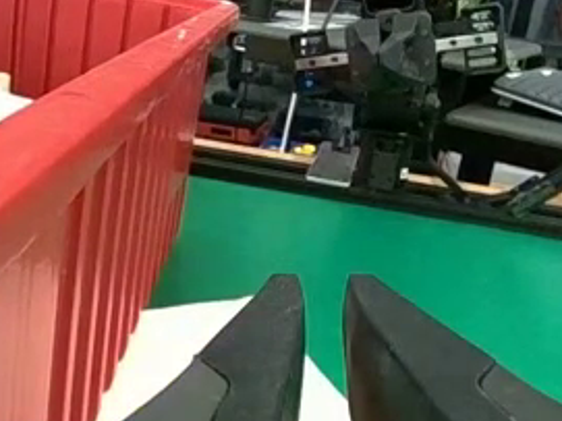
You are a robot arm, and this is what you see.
Prompt: Camera distance of the surface at 131,227? Reply in plain English.
Response: It's 321 millimetres away.

Prompt: Please tell me the depth of the surface at 312,81 as seen from the camera. Reply in plain English.
Response: It's 637 millimetres away.

Prompt: whats closer to the camera the surface at 144,67 or the surface at 23,220
Reply in plain English.
Response: The surface at 23,220 is nearer.

Prompt: What's the 3D distance the surface at 336,274 to the surface at 144,67? Reply in plain English.
Response: Roughly 374 millimetres in a straight line.

